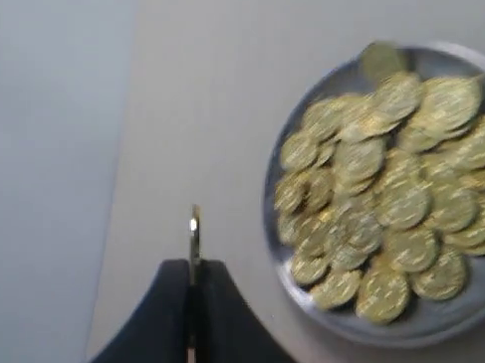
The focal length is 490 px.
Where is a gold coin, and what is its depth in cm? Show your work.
Location: (440, 282)
Edge pixels: (420, 296), (463, 258)
Span in pixels = sqrt((463 - 420)**2 + (296 - 258)**2) = 57 px
Physical span ~ 3.3 cm
Distance = focal length * physical span / span in pixels = 490 * 3.3 / 57 = 28.4 cm
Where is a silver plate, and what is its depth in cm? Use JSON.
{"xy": [427, 322], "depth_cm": 28.0}
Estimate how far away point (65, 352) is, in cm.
61.6
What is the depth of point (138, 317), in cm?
8.7
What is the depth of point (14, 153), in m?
0.632
